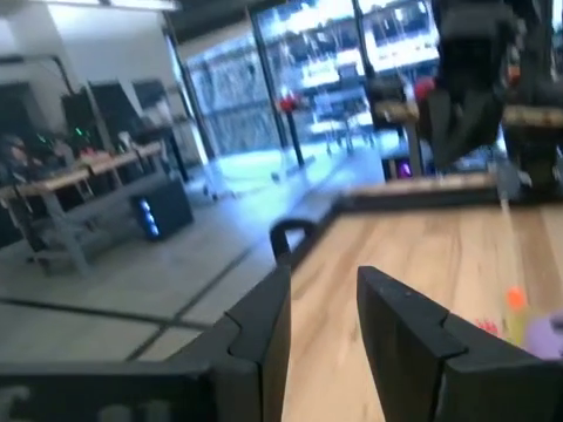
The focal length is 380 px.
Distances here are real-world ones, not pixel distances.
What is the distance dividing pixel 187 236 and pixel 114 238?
0.88m

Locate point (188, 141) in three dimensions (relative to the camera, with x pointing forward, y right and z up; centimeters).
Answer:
(555.2, -134.8, 101.1)

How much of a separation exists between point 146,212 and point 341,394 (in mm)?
3555

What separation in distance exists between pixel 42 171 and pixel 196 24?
9.755ft

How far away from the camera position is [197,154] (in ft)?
18.55

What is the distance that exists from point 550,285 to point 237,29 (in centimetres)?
520.2

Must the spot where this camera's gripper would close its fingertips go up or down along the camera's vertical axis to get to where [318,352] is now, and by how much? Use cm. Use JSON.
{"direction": "down", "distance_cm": 13.7}

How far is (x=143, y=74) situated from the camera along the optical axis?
5.12m

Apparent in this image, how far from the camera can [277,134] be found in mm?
5279

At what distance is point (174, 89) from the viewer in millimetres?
5426

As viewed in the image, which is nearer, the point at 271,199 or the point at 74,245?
the point at 74,245

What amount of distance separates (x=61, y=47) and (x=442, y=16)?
513.3 centimetres

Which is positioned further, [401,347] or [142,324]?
[142,324]

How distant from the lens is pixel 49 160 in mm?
3426

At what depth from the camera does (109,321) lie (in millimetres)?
2448

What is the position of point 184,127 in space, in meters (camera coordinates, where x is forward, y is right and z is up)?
(5.503, -1.387, 1.204)

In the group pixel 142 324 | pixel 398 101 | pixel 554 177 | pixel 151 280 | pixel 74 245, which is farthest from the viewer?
pixel 74 245

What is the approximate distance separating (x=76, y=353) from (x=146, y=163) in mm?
2144

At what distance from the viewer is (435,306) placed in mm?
76

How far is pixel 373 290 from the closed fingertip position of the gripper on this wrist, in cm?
2.3

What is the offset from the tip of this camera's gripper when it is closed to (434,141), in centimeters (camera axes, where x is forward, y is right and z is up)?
(22.1, 12.1, 8.2)

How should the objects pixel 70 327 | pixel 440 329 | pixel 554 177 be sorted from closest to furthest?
pixel 440 329 < pixel 554 177 < pixel 70 327

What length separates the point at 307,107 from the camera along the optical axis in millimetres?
4958

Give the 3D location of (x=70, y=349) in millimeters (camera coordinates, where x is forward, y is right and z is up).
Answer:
(2242, -1236, -817)

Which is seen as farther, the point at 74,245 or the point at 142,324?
the point at 74,245

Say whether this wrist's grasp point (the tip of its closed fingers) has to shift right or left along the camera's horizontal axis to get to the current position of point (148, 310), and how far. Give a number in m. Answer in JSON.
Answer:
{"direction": "left", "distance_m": 0.876}

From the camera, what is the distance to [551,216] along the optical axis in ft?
1.85
